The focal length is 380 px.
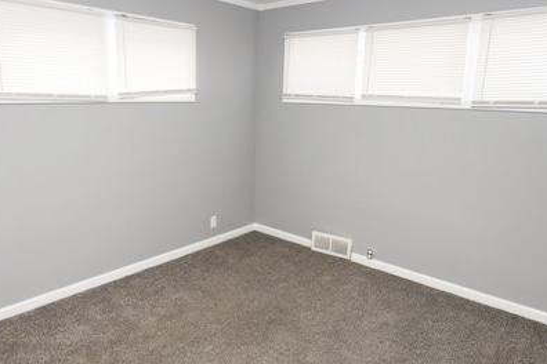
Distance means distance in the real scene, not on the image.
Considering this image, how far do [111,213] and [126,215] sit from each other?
15 cm

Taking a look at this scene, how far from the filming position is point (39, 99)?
2.44 metres

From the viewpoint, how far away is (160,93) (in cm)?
323

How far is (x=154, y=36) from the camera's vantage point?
310cm

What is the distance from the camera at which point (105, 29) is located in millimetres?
2764

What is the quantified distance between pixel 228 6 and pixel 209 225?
2213 millimetres

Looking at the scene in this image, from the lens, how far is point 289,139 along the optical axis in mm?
4046

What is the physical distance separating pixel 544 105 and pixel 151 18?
2947mm

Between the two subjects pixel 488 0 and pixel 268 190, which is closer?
pixel 488 0

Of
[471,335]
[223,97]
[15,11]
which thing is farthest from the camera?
[223,97]

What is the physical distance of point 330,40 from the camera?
3641 millimetres

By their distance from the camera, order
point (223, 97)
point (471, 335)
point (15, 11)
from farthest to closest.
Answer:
point (223, 97) → point (471, 335) → point (15, 11)

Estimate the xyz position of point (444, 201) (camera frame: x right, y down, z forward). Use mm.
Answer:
(1355, 157, 3275)

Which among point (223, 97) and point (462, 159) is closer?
point (462, 159)

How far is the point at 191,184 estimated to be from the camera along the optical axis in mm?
3676

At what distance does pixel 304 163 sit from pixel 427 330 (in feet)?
6.07

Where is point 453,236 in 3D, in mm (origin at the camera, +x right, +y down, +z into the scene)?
(1424, 434, 3272)

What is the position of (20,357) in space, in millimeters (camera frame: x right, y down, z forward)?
(-1531, 1058, 2174)

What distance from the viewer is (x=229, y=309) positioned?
9.45 feet

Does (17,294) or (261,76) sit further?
(261,76)

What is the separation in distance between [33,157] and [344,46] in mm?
2764

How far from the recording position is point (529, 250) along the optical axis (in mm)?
2976

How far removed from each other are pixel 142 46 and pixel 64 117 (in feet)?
2.95
